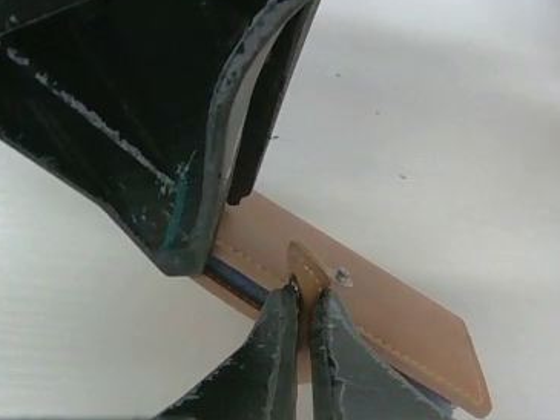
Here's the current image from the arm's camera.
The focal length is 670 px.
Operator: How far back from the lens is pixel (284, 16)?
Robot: 9.8 cm.
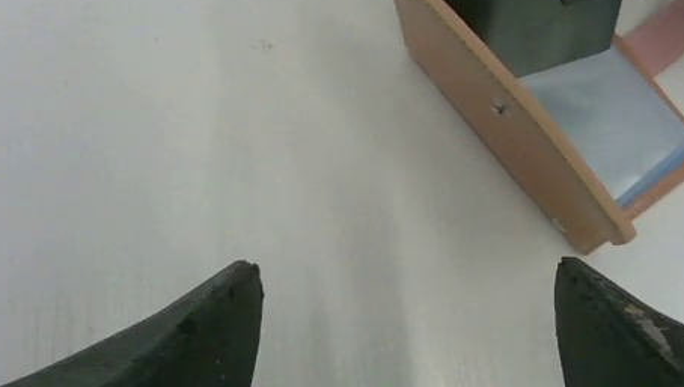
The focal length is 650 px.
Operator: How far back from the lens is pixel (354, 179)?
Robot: 23.9 cm.
